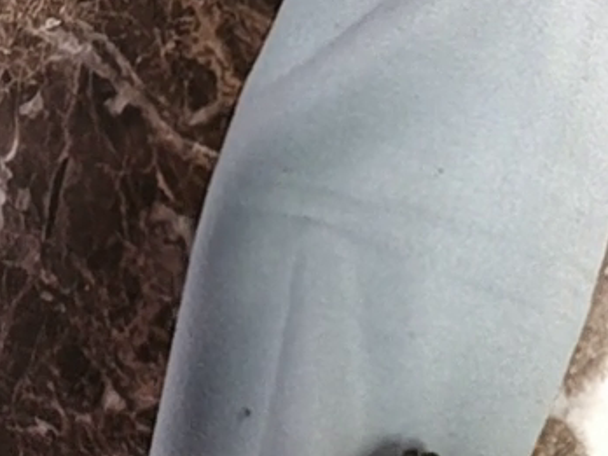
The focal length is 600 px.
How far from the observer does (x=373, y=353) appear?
0.101m

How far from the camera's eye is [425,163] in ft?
0.322

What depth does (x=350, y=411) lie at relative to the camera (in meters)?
0.102

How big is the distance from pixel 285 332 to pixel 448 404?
3.1 cm

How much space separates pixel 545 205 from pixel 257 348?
55mm

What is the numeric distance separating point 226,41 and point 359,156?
3.6cm

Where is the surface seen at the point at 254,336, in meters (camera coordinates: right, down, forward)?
(-0.009, 0.019, 0.105)

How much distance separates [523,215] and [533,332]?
2.0cm

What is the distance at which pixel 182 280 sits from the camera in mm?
112

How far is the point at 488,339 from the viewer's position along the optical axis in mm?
97

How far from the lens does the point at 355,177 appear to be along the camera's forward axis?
0.101 m

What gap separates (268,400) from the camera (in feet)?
0.344

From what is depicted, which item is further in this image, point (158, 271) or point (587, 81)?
point (158, 271)

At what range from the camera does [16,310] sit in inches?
4.76

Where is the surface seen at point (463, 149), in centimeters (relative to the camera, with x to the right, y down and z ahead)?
(2.7, -1.3, 9.7)

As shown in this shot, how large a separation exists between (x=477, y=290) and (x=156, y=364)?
0.202ft

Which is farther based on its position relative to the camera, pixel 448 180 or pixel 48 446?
pixel 48 446

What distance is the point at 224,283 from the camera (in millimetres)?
107

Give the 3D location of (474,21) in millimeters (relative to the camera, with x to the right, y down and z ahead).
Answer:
(29, -35, 95)

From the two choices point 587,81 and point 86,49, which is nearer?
point 587,81

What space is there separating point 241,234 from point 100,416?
5.0cm
